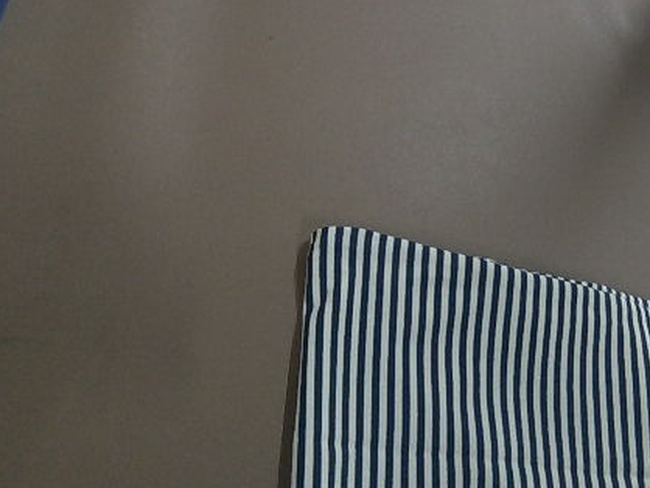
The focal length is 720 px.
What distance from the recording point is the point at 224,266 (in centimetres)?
30.7

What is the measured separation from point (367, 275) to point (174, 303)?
0.269ft

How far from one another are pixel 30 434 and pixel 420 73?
0.24 metres

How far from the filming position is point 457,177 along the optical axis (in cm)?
35.4

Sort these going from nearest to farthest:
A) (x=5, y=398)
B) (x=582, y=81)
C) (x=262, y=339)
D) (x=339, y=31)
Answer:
1. (x=5, y=398)
2. (x=262, y=339)
3. (x=339, y=31)
4. (x=582, y=81)

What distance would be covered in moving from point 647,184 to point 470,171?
10.8 centimetres

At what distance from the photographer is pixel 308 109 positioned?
0.35 meters

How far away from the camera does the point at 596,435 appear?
0.32 metres

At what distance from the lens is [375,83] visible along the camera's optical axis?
0.36m

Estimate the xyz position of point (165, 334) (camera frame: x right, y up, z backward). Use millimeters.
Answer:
(-61, -35, -291)

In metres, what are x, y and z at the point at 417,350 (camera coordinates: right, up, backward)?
(0.040, -0.046, -0.313)

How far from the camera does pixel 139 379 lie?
0.28 m

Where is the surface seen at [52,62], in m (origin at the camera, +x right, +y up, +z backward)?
(-0.119, 0.079, -0.324)

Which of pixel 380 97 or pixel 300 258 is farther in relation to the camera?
pixel 380 97

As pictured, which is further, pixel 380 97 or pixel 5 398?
pixel 380 97

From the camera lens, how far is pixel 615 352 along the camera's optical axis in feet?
1.09

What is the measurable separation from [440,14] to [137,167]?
7.46 inches

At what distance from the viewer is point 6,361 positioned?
0.899 feet

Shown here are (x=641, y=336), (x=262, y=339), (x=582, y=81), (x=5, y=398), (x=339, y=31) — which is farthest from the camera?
(x=582, y=81)

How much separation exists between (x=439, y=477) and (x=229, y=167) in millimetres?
159

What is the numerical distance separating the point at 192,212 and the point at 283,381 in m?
0.08

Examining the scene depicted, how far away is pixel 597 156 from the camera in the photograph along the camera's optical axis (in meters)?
0.38

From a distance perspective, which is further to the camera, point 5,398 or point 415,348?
point 415,348
